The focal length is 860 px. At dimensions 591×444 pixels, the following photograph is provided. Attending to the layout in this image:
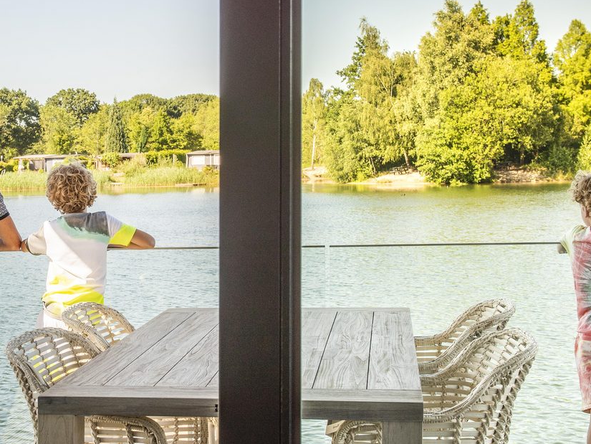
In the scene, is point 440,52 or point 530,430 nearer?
point 440,52

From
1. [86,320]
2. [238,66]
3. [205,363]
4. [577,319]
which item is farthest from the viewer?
[86,320]

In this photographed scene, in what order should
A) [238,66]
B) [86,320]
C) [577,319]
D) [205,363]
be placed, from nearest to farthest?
[238,66] < [577,319] < [205,363] < [86,320]

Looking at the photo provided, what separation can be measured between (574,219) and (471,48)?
31 centimetres

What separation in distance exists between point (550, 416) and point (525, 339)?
16cm

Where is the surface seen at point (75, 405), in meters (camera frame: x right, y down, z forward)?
(-0.47, 0.40, 1.82)

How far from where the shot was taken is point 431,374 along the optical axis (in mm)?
2012

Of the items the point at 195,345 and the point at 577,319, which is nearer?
the point at 577,319

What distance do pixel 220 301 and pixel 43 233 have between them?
71.7 inches

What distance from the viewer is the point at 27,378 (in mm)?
2040

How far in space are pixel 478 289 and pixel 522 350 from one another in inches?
10.5

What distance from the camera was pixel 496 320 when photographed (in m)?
1.82

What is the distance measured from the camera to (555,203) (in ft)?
4.45

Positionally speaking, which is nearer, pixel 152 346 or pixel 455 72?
pixel 455 72

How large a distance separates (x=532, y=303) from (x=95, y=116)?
144 inches

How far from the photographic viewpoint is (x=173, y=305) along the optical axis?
10.7 feet

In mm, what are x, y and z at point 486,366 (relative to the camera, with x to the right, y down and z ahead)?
(482, 368, 2263)

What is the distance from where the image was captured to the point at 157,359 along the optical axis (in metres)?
2.20

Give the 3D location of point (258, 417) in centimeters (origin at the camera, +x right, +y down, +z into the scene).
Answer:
(-6, 30, 131)

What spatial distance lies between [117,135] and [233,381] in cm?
264

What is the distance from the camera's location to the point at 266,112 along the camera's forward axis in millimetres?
1283

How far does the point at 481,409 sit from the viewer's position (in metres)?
1.91

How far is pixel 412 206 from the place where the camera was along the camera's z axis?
51.4 inches
